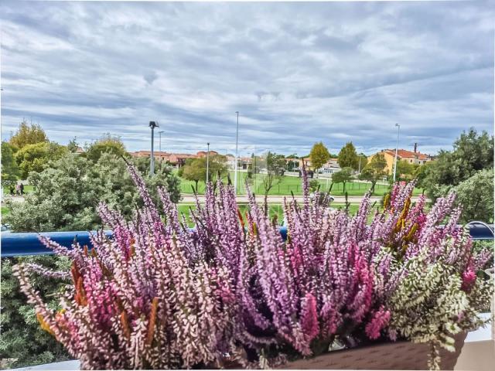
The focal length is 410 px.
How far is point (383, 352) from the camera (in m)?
0.67
